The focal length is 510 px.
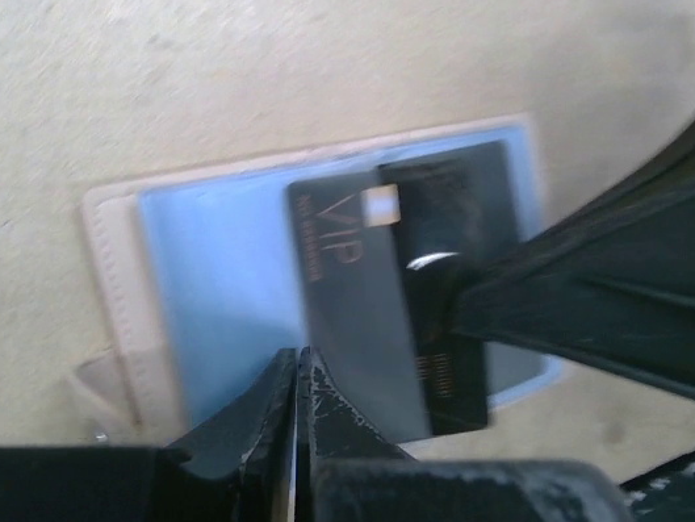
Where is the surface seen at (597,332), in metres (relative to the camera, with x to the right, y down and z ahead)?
(0.068, 0.020, 0.142)

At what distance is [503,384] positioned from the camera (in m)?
0.196

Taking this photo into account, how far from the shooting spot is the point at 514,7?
0.196 meters

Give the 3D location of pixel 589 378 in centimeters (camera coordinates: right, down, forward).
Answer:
(10.2, 5.0, 21.9)

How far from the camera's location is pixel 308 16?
6.23 inches

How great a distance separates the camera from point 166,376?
13.9 centimetres

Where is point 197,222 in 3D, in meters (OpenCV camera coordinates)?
(-0.042, -0.011, 0.142)

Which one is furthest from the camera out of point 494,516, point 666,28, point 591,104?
point 666,28

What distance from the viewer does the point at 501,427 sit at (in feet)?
0.646

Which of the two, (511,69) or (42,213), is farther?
(511,69)

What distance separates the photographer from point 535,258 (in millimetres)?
144

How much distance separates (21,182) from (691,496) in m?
0.306

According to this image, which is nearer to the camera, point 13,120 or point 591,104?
point 13,120

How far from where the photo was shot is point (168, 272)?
0.139m

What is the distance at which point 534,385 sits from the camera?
0.204 m

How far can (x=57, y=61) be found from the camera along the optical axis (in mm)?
127

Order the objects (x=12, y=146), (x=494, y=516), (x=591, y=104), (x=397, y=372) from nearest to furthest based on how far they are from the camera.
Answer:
(x=494, y=516) < (x=12, y=146) < (x=397, y=372) < (x=591, y=104)

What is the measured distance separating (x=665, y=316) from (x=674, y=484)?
0.157m

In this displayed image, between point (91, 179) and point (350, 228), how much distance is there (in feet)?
0.247

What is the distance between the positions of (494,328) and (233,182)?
0.289ft

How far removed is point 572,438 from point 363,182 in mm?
143

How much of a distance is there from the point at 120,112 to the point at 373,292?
0.090m

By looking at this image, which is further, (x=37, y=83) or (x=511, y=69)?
(x=511, y=69)
